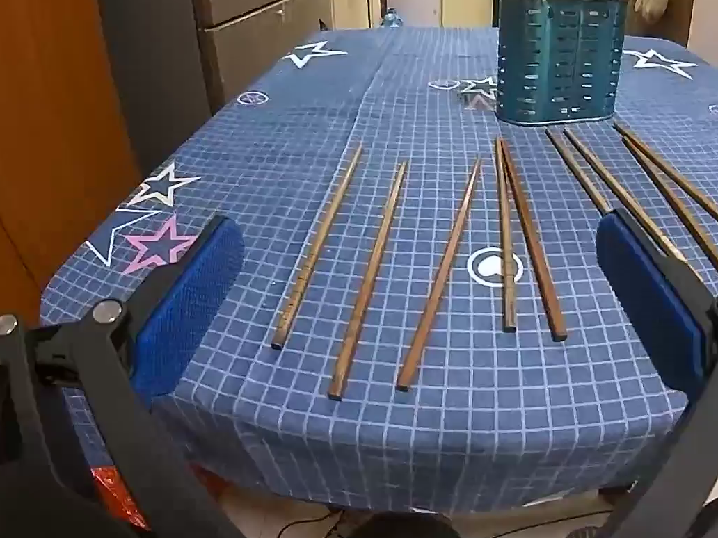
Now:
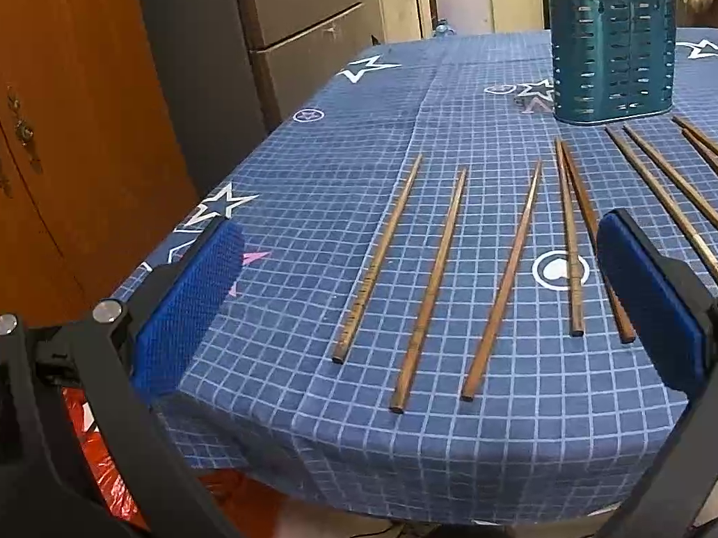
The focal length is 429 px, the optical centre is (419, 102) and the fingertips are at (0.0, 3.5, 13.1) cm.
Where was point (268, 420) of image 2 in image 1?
[210, 405]
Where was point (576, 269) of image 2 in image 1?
[510, 267]
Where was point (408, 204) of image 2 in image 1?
[348, 194]
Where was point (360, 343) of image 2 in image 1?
[298, 330]
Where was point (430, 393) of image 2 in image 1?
[366, 382]
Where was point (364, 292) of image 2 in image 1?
[303, 280]
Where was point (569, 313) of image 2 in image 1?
[502, 309]
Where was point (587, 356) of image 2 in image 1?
[519, 351]
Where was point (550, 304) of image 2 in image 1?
[484, 299]
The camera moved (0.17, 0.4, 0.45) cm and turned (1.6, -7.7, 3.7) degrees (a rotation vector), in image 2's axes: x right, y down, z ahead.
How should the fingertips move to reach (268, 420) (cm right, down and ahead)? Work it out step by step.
Match in image 1: (210, 405)
Lens distortion: too large to triangulate
Depth by eye ≈ 16.2 cm
Right of the camera ≈ -7.7 cm
Down from the camera ≈ 16.2 cm
From the fingertips = (right, down, depth) - fingertips = (-7.7, 16.2, 16.2) - (0.0, 3.5, 13.1) = (-7.7, 12.7, 3.1) cm
Between the fingers? no
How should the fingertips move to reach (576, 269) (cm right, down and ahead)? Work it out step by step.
Match in image 1: (510, 267)
Lens distortion: too large to triangulate
Depth by eye ≈ 23.7 cm
Right of the camera ≈ 9.6 cm
Down from the camera ≈ 10.3 cm
From the fingertips = (right, down, depth) - fingertips = (9.6, 10.3, 23.7) - (0.0, 3.5, 13.1) = (9.6, 6.8, 10.6) cm
Between the fingers? no
